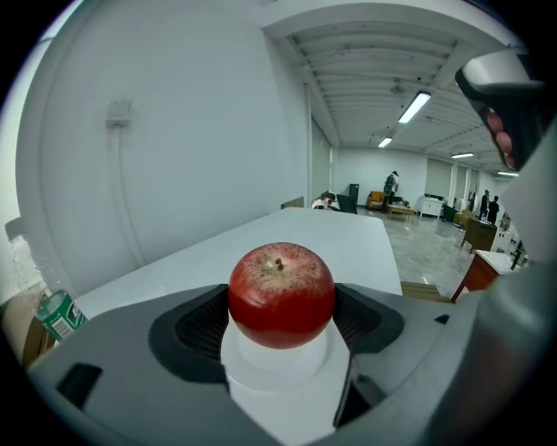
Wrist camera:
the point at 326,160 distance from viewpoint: 157 inches
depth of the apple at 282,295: 2 inches
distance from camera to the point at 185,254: 14 inches
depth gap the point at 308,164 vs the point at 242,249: 55 inches
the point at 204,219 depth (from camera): 22 inches
